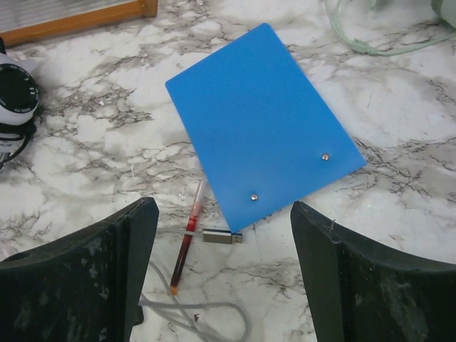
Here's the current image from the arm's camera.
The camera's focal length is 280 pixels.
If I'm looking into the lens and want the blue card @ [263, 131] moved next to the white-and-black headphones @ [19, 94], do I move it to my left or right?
right
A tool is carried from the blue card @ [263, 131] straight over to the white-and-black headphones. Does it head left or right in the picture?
left
